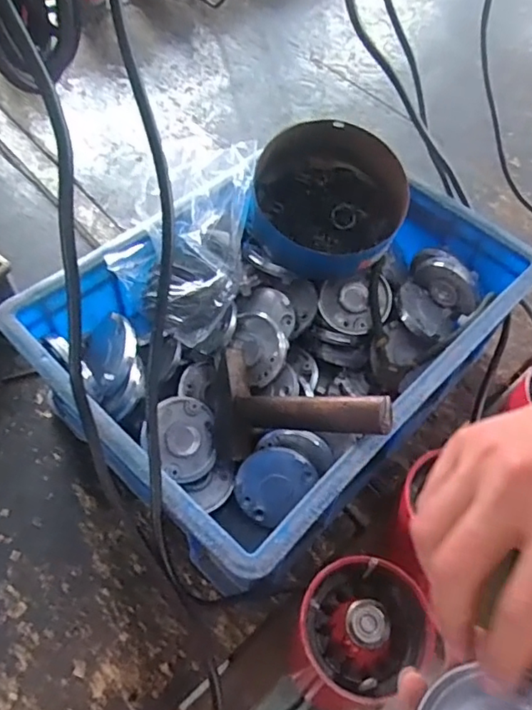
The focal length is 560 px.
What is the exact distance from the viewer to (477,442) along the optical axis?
0.262m

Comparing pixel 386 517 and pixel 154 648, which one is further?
pixel 386 517

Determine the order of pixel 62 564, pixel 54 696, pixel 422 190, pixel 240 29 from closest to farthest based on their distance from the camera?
pixel 54 696 < pixel 62 564 < pixel 422 190 < pixel 240 29

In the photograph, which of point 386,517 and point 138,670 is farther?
point 386,517

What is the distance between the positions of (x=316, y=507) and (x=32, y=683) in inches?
10.88

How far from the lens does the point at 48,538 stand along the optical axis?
503 mm

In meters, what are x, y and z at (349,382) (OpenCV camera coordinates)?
(0.083, 0.028, 0.553)

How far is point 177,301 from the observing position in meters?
0.487

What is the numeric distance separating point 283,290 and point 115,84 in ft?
1.789

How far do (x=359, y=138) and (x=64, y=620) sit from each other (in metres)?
0.509

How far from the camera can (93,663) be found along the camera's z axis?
452 millimetres

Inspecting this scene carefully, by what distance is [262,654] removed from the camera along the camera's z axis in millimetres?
467

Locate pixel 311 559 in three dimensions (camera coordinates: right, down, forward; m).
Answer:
(0.041, 0.184, 0.504)

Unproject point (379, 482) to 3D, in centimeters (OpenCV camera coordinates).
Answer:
(11.1, 12.4, 54.3)

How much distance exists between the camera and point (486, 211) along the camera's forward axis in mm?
782

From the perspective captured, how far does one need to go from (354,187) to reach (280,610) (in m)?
0.411

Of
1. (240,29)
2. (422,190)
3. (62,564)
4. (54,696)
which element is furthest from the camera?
(240,29)

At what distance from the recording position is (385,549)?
51.7cm

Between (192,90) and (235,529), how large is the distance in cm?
69.6

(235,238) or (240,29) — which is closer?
(235,238)

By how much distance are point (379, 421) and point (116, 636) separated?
28.4 cm

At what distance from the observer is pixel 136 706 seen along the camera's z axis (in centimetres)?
43.7

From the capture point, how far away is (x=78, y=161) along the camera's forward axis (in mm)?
775
